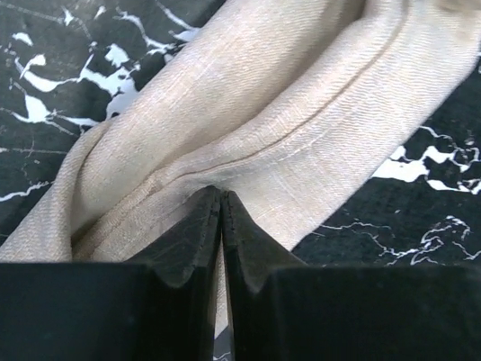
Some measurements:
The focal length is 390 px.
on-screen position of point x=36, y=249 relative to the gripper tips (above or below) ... Below.
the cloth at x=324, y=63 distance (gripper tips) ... 0.061 metres.
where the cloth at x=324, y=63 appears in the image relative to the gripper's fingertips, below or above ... Above.
